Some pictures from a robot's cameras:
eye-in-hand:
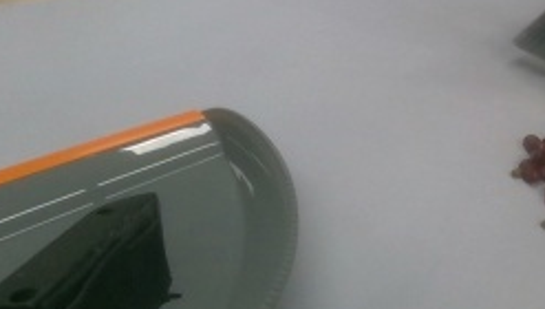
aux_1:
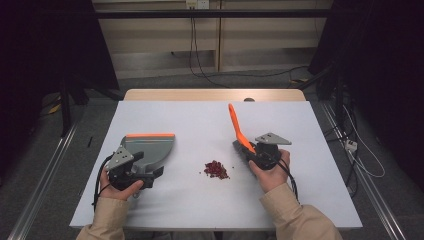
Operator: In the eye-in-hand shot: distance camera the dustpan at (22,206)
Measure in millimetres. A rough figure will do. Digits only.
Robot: 208
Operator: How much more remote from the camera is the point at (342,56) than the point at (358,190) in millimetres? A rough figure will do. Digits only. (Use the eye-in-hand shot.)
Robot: 95
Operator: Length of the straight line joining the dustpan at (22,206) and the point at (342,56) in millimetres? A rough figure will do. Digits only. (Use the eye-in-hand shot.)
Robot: 204
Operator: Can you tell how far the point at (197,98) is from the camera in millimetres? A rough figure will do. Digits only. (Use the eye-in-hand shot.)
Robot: 274
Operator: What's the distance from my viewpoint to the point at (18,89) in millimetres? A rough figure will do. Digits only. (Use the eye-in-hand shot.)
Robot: 276
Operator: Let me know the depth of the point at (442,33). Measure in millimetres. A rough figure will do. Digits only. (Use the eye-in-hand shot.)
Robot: 347
